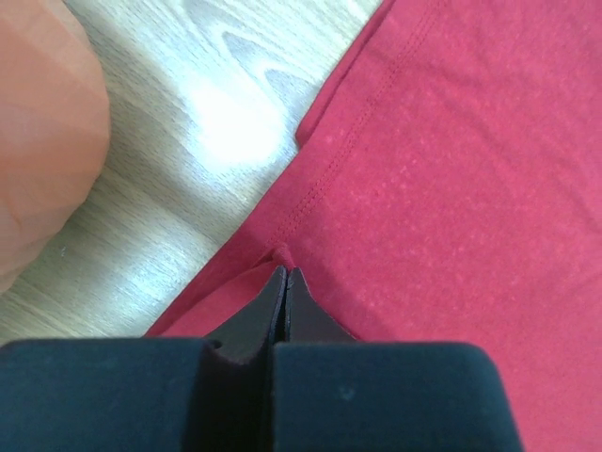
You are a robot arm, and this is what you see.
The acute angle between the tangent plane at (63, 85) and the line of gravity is 6 deg.
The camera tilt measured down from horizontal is 79 deg.
